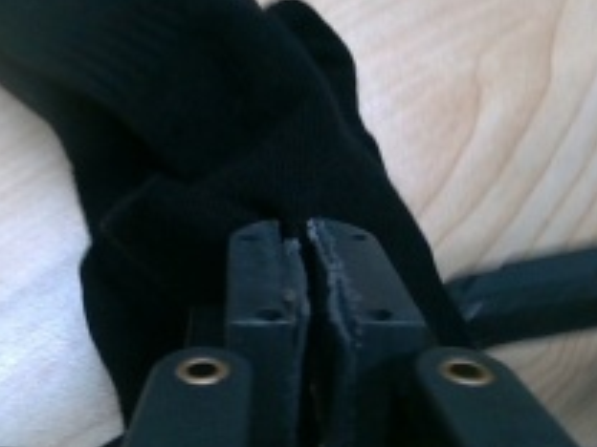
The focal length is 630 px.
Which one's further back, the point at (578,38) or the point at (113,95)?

The point at (578,38)

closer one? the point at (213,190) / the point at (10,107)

The point at (213,190)

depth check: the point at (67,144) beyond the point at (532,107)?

No

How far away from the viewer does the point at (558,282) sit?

11.2 centimetres

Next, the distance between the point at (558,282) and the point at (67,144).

12.5 centimetres

